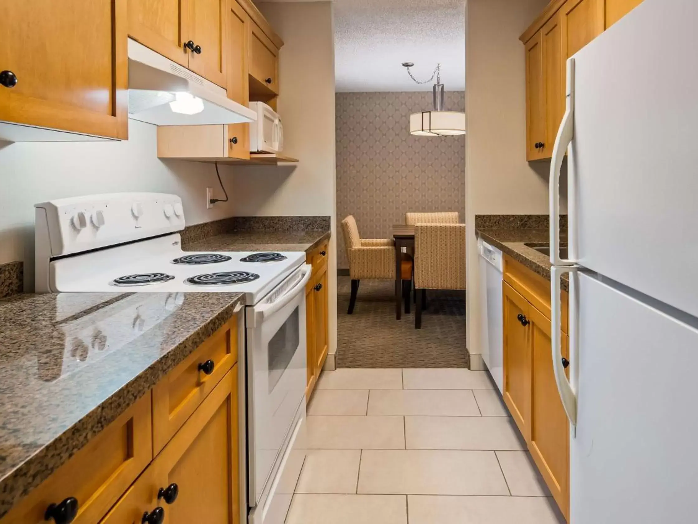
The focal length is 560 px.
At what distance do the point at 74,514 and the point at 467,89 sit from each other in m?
3.14

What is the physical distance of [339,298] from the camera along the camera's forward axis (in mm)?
5833

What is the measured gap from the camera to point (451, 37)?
4.53 meters

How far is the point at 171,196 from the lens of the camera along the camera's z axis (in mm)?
2327

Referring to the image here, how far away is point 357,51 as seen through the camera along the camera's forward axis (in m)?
5.07

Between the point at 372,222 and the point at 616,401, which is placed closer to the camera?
the point at 616,401

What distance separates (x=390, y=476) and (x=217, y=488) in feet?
3.35

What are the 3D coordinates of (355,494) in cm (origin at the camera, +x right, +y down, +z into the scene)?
(2, 84, 203)

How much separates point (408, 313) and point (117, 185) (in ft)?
11.0

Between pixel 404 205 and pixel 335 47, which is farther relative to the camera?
pixel 404 205

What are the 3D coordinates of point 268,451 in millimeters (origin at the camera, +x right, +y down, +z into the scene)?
(-226, 537, 1615)

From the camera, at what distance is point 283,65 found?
136 inches

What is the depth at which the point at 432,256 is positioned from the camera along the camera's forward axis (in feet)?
14.7

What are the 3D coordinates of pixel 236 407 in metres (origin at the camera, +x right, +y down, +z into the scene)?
(-0.28, 0.36, 1.43)

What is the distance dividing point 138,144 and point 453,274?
2.82 m

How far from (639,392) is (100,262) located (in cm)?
155

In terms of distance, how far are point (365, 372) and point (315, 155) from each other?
1.36 m

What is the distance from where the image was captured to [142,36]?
162 cm

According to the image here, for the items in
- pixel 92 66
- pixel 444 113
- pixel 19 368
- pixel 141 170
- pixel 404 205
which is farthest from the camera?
pixel 404 205

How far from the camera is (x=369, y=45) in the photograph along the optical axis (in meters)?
4.87

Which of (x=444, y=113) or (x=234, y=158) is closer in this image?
(x=234, y=158)

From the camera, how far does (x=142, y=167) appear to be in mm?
2305

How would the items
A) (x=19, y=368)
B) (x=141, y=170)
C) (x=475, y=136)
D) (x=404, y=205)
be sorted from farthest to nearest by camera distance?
1. (x=404, y=205)
2. (x=475, y=136)
3. (x=141, y=170)
4. (x=19, y=368)
